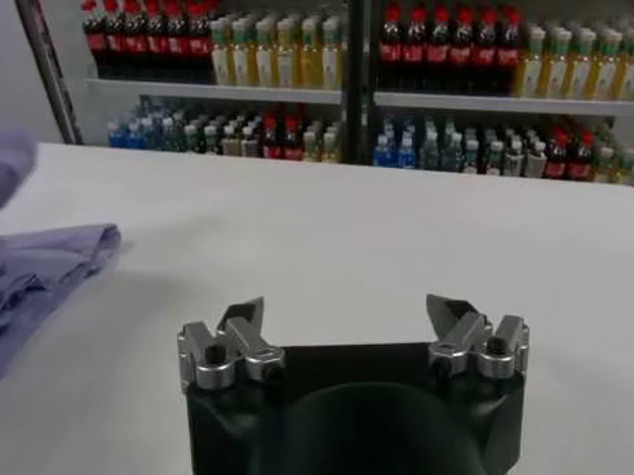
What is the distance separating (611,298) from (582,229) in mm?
131

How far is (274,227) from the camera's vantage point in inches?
20.03

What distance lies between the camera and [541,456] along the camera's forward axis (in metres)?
0.26

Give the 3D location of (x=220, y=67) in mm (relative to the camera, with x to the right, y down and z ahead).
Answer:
(-311, -552, 1431)

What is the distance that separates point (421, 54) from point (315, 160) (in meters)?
0.49

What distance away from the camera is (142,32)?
1433 mm

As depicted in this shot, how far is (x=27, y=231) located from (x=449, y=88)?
3.945 ft

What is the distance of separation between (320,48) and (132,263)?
1.11 metres

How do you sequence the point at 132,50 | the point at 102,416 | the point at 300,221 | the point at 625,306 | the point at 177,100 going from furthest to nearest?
the point at 177,100, the point at 132,50, the point at 300,221, the point at 625,306, the point at 102,416

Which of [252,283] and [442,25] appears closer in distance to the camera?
[252,283]

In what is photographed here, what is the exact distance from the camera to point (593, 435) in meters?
0.26

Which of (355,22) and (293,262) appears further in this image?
(355,22)

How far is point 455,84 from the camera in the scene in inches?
52.14

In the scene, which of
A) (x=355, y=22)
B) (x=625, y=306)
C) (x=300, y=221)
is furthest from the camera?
(x=355, y=22)

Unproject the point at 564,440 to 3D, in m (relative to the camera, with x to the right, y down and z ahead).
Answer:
(0.162, 0.133, 0.263)

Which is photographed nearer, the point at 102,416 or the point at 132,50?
the point at 102,416

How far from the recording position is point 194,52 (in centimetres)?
142.8

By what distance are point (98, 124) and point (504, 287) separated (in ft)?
5.36

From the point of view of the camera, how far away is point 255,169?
65.3 centimetres

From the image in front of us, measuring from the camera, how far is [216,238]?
493 mm

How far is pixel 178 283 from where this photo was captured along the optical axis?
16.70 inches

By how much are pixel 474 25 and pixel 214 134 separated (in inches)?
36.43

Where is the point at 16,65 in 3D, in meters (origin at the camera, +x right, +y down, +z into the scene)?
(-1.460, -0.840, 2.235)
